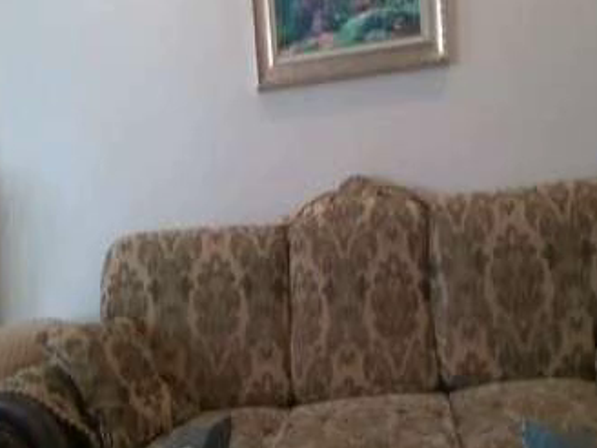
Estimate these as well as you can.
- Less than 6 m from the camera: is that where the surface at (57, 124) is?
a: No b: Yes
- b
- Is the surface at (559, 102) nearer to the camera than the surface at (51, 108), or the other way round?
a: the surface at (51, 108) b: the surface at (559, 102)
- b
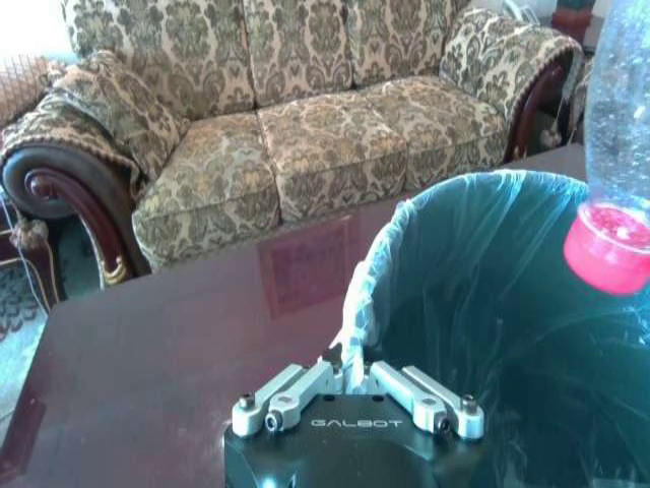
- Less than 0.6 m from the camera: is that where the surface at (68, 21) is?
a: No b: Yes
- a
- Is the surface at (558, 160) nearer to the camera than the surface at (568, 42), or the other way round?
a: the surface at (558, 160) b: the surface at (568, 42)
- a
